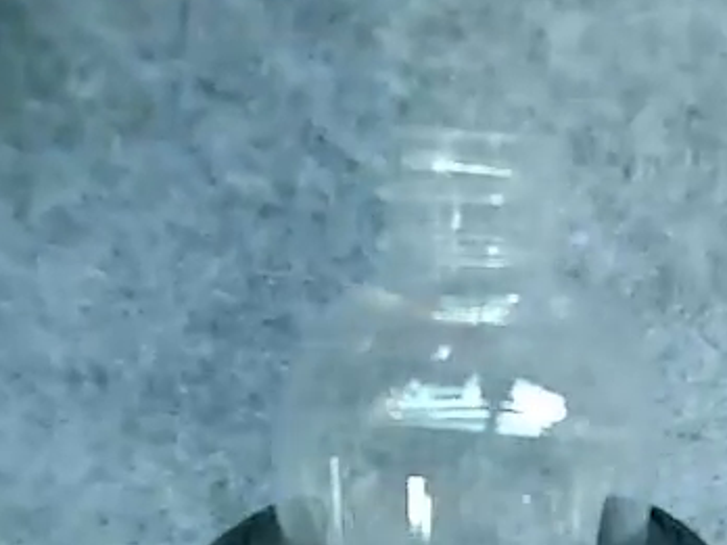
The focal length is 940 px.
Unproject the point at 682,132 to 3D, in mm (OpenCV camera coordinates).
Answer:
(45, -20, 130)

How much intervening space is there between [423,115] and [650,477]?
0.062 meters

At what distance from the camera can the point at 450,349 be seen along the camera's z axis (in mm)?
127

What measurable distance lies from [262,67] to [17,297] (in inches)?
1.80

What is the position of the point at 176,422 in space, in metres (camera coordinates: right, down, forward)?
(-0.026, 0.022, 0.138)

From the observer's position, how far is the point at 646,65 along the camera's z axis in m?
0.129

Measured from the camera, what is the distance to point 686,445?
0.134m

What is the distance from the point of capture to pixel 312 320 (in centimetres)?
13.5

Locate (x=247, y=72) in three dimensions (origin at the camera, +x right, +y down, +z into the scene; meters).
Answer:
(-0.015, -0.026, 0.132)

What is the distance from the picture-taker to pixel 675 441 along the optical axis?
13.4cm

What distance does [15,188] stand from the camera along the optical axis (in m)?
0.135

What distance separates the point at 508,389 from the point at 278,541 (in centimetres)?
3.6

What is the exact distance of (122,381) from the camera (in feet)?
0.451

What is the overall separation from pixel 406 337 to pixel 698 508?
0.173 ft

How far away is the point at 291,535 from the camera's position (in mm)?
118

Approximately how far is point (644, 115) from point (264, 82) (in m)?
0.052

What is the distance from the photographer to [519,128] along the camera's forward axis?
131 mm
